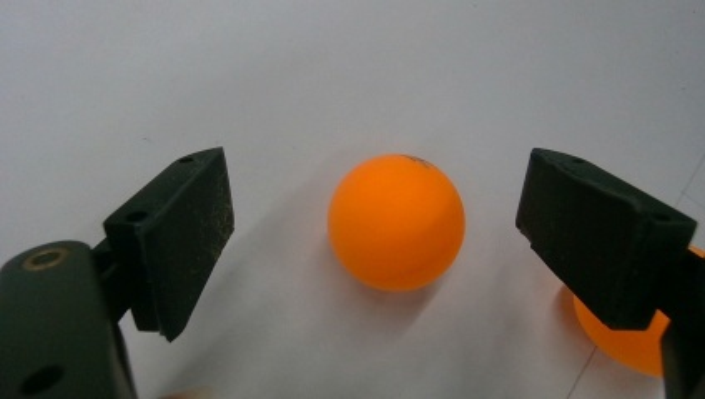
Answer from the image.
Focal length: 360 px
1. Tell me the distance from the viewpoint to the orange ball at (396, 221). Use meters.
Approx. 0.089 meters
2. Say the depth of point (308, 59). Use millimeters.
Approx. 155 millimeters
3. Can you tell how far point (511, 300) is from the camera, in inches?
Approx. 4.8 inches
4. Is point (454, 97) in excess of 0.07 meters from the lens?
Yes
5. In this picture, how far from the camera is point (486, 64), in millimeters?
Approx. 170 millimeters
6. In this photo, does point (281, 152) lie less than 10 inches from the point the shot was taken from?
Yes
